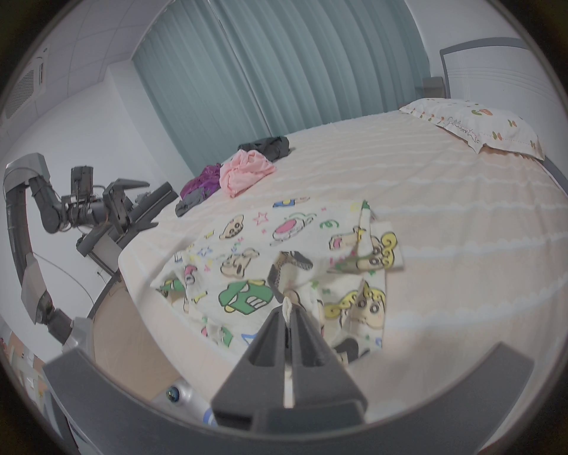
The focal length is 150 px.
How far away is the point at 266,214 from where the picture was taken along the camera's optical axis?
22.7 centimetres

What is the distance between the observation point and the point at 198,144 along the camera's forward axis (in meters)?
1.86

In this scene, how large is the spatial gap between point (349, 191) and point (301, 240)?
0.16 metres

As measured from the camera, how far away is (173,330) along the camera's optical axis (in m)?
0.17

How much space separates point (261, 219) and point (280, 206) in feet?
0.11

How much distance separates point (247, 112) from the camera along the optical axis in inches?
54.51

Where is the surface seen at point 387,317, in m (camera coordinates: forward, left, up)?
(0.106, -0.090, -0.078)

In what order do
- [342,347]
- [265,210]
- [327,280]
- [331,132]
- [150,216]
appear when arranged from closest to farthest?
[342,347], [327,280], [265,210], [331,132], [150,216]

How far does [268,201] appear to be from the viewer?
0.35 metres

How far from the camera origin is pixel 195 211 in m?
0.53

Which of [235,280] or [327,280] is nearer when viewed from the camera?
[327,280]

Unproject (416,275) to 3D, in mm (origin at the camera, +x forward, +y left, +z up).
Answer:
(119, -132, -47)

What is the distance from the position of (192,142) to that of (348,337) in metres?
2.61

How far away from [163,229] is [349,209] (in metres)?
0.71

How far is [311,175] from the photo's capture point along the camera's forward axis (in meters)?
0.37

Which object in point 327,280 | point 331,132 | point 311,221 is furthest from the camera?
point 331,132

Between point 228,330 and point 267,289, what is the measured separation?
0.182 ft

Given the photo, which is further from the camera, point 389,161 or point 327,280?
point 389,161

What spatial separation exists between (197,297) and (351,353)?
0.510 ft

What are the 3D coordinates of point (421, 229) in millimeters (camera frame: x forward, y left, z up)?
(151, -171, -2)

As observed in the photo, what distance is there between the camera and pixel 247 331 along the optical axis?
0.358 ft

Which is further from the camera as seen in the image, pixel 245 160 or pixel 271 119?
pixel 271 119

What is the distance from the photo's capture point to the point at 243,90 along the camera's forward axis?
122.1 cm
